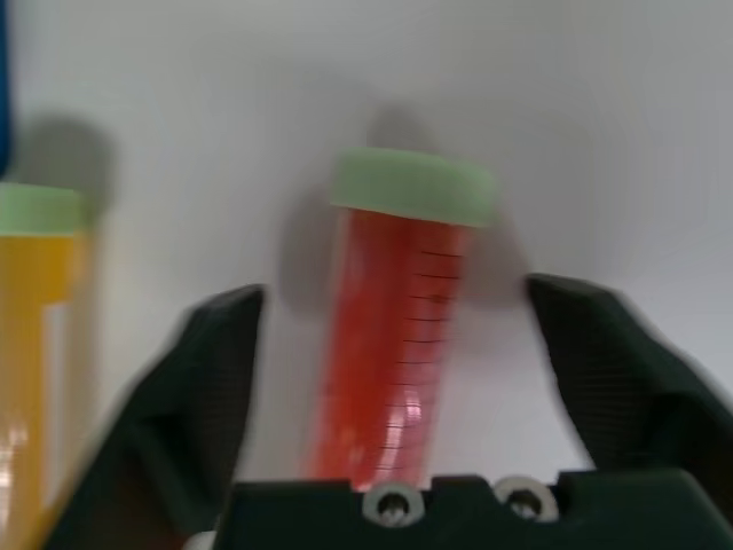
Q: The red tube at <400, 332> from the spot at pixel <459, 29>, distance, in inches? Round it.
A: about 3 inches
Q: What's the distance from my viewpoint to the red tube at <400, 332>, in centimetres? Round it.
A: about 10 centimetres
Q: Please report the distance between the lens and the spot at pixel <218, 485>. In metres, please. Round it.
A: about 0.07 metres
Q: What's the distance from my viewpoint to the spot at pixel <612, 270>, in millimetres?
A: about 110 millimetres
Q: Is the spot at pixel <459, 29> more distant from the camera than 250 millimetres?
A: nope
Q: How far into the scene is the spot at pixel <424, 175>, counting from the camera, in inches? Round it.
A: about 3 inches
